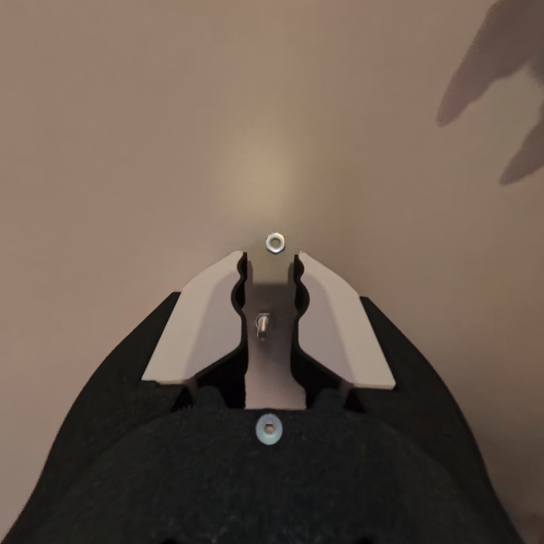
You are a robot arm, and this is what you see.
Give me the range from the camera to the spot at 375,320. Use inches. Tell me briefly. Roughly 3.3 inches from the viewpoint.
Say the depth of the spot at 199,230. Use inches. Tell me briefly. Roughly 6.6 inches.
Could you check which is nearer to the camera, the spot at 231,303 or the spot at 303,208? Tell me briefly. Closer: the spot at 231,303
